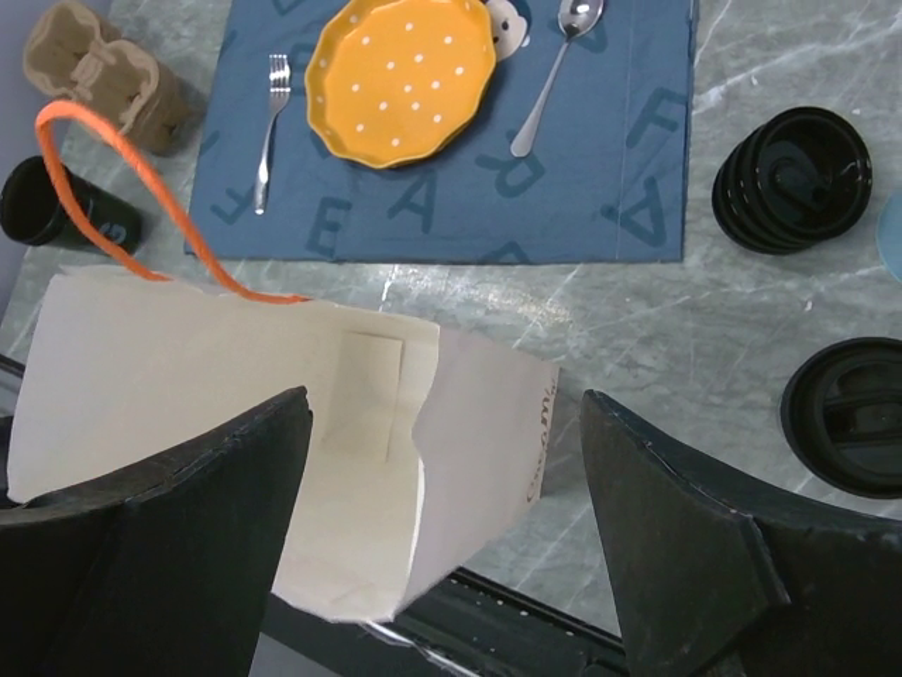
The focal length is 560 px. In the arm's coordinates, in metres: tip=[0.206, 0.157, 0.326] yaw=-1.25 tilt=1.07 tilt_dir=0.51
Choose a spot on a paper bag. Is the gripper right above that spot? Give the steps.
Paper bag: pixel (427, 433)
Spot straight below the gripper: (590, 420)
Error right in the image ≈ -0.025 m
Error up in the image ≈ -0.008 m
Image right, in the arm's axes = (cos(yaw), sin(yaw)) = (cos(-1.25), sin(-1.25)) = (0.315, -0.949)
Image up, in the arm's axes = (-sin(yaw), cos(yaw)) = (0.949, 0.315)
Move = error right * image right + error up * image up = -0.025 * (0.315, -0.949) + (-0.008) * (0.949, 0.315) = (-0.015, 0.021) m
Target = tip + move = (0.206, 0.157) + (-0.015, 0.021) = (0.191, 0.178) m
Distance to move = sqrt((-0.015)^2 + 0.021^2) = 0.026 m
Lined up (within 0.02 m)? 0.026 >= 0.02, so no
